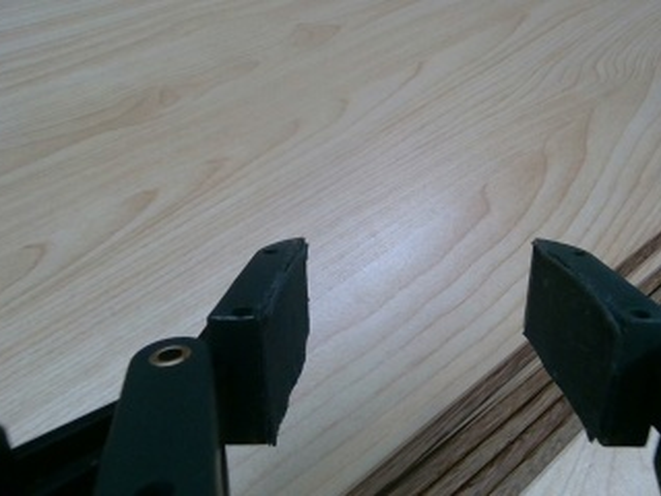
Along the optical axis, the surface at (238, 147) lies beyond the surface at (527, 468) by 9 cm.
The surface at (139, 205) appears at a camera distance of 22 cm.
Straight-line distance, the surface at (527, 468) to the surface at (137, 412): 14 cm.
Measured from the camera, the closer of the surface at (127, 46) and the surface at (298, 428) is the surface at (298, 428).
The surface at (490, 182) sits 23 cm from the camera.
